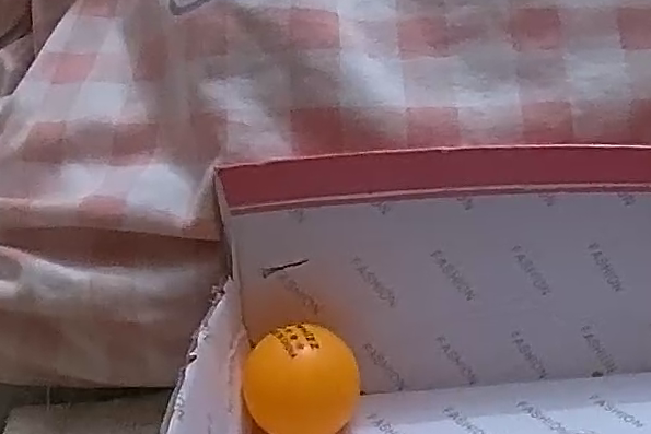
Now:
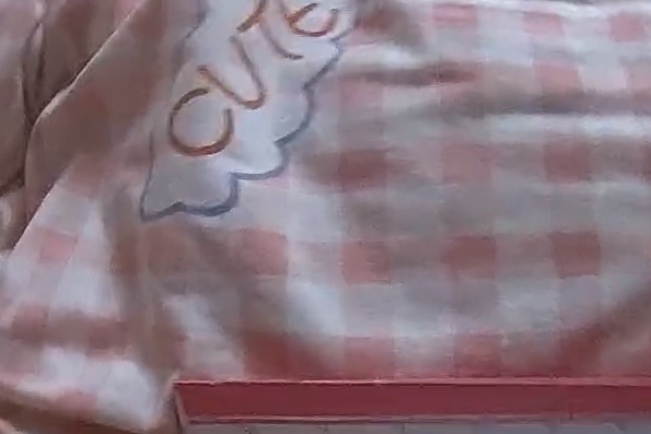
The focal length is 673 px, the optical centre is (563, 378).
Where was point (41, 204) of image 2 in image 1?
[51, 34]
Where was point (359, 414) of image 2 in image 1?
[423, 187]
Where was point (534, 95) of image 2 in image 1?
out of view
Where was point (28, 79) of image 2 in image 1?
out of view
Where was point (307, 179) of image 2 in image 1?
out of view
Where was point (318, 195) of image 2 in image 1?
out of view
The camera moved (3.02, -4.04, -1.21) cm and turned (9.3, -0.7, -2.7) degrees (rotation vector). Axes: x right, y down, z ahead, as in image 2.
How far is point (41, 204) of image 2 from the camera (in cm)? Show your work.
In image 1: (51, 34)
Lens distortion: too large to triangulate
Depth by eye ≈ 21.4 cm
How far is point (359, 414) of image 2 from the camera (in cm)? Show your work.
In image 1: (423, 187)
Lens distortion: too large to triangulate
Depth by eye ≈ 21.9 cm
